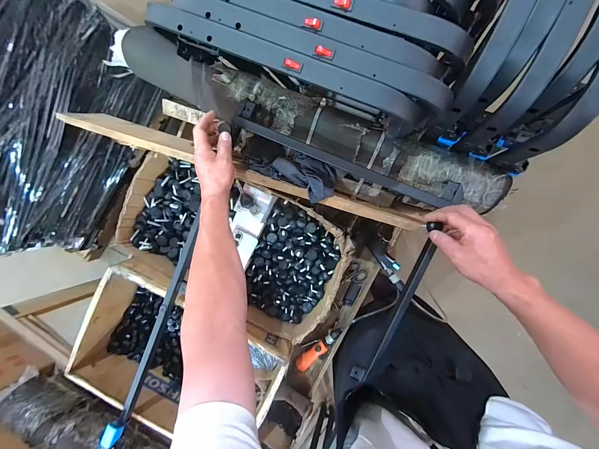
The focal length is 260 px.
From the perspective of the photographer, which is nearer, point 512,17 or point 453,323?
point 512,17

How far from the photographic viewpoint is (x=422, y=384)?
411 mm

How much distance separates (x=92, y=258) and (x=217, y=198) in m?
1.56

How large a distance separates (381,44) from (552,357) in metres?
0.50

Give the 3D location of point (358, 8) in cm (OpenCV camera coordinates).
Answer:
(8.1, -29.7, 35.4)

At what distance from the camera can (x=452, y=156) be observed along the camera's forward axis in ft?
1.73

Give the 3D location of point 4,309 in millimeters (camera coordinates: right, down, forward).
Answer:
(-1125, 324, 984)

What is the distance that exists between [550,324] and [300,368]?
638mm

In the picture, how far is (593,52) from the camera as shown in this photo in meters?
0.33

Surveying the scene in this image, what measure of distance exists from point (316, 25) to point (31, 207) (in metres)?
1.35

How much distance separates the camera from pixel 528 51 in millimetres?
335

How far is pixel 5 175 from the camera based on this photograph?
93.6 cm

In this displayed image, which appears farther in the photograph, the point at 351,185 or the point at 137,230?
the point at 137,230

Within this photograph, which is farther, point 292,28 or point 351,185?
point 351,185

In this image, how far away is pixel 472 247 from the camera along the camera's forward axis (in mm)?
400

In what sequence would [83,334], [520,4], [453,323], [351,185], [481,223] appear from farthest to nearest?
[453,323], [83,334], [351,185], [481,223], [520,4]

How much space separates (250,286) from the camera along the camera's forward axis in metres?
0.73

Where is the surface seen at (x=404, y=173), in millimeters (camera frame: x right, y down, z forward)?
(218, -107, 539)

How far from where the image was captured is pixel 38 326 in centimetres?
100.8

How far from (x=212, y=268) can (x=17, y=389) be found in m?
0.88

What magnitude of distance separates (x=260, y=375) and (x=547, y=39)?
34.88 inches

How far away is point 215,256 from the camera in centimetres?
44.2

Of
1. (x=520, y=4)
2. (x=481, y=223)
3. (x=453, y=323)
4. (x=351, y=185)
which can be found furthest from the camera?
(x=453, y=323)
